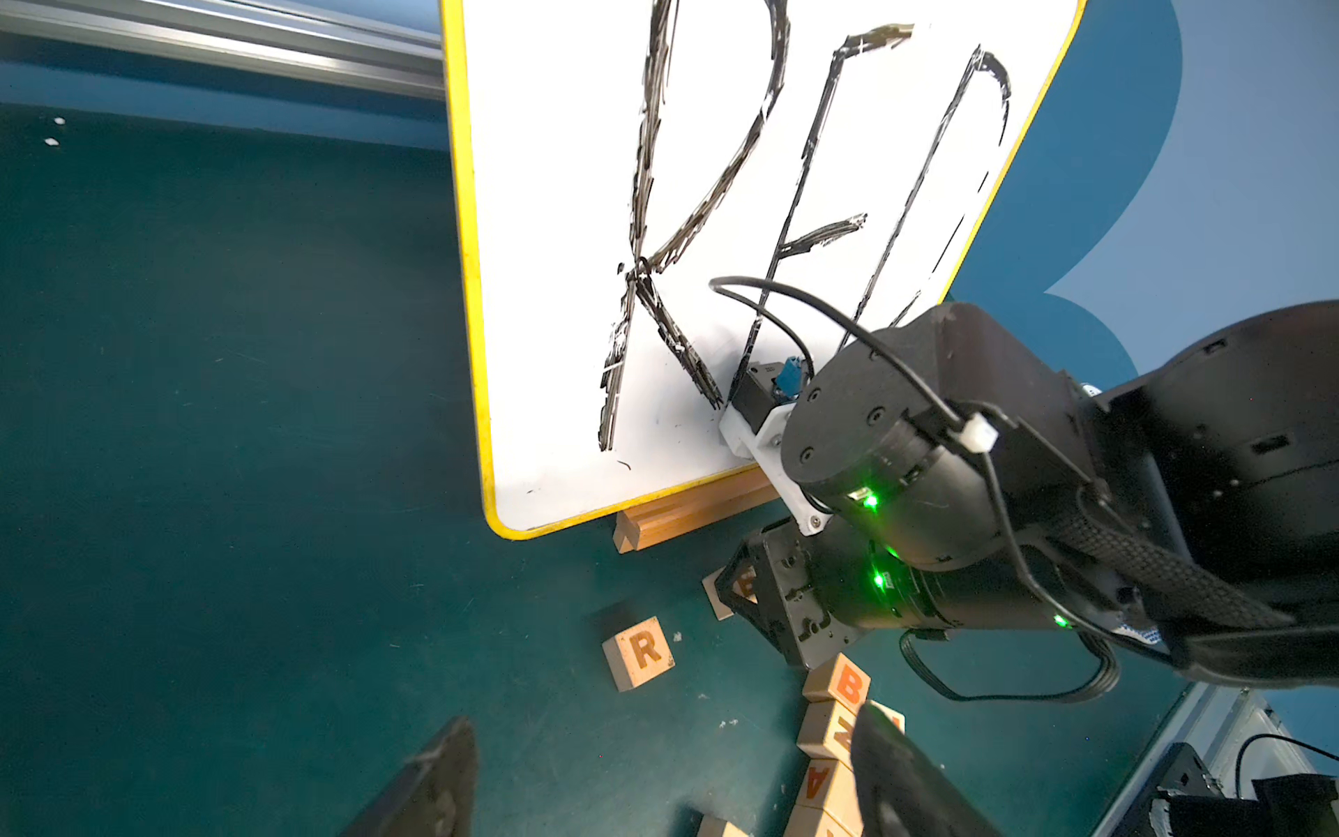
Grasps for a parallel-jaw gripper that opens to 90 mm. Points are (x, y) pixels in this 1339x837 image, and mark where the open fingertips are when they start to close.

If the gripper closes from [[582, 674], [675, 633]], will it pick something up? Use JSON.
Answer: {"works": true}

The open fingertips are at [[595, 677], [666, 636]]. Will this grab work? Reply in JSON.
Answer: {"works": true}

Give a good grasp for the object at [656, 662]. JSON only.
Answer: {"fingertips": [[602, 595], [664, 720]]}

